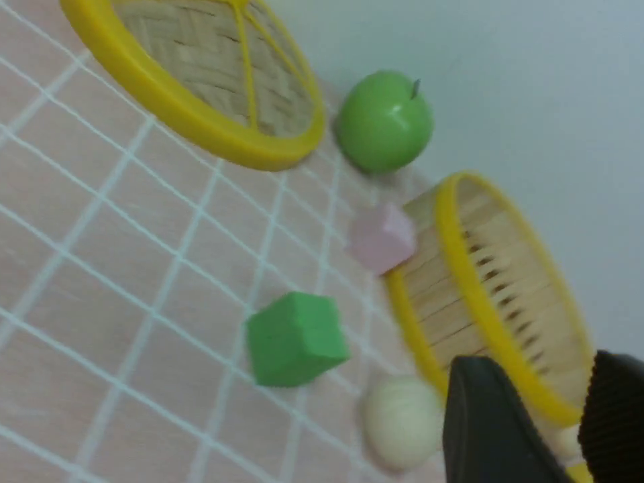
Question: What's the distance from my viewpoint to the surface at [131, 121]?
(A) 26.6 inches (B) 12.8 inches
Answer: B

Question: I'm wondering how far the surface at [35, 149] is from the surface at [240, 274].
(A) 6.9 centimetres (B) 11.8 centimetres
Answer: B

